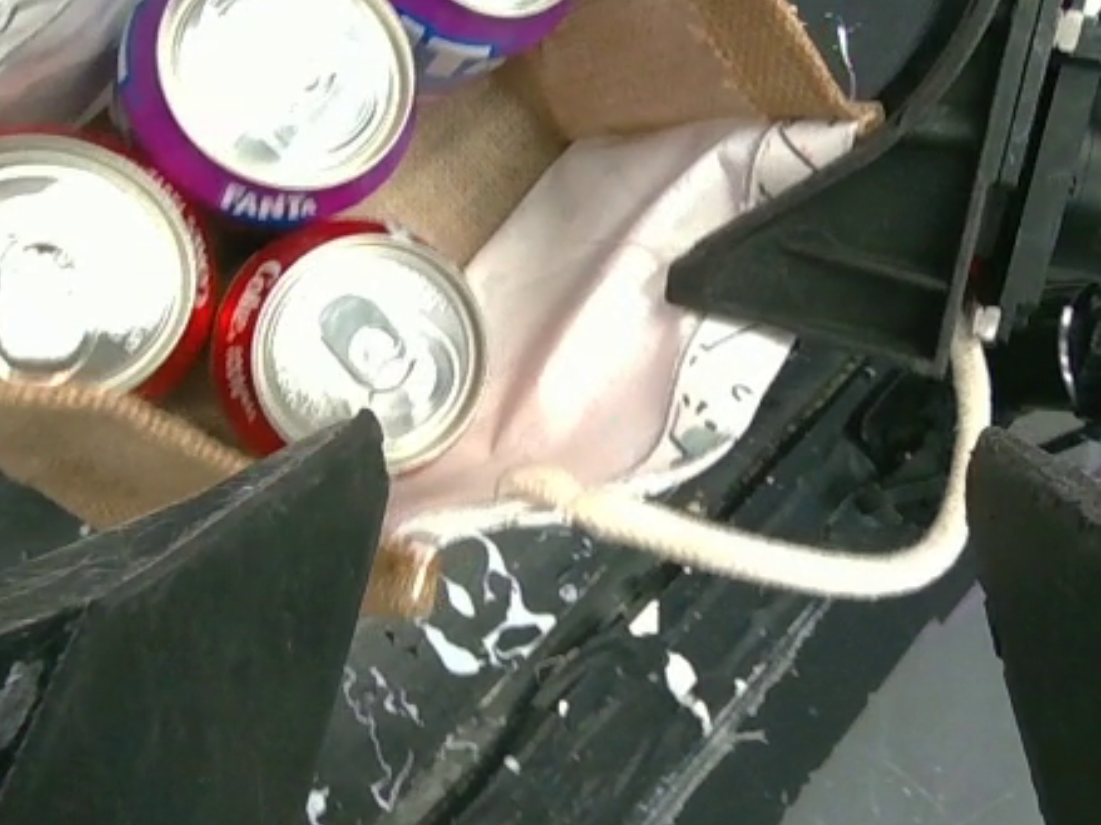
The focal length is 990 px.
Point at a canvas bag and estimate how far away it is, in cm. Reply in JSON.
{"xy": [675, 66], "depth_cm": 27.6}
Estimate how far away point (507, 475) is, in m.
0.252
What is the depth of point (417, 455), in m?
0.226
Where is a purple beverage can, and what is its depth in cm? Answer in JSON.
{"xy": [267, 66], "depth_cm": 21.2}
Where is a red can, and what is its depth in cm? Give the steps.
Position in the image: (339, 322)
Opposite edges: (217, 322), (485, 363)
Size in the image = sqrt((485 - 217)^2 + (363 - 322)^2) = 271 px
Actual size: about 5.9 cm
Depth = focal length * actual size / size in the image = 990 * 5.9 / 271 = 21.6 cm
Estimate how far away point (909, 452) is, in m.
0.455
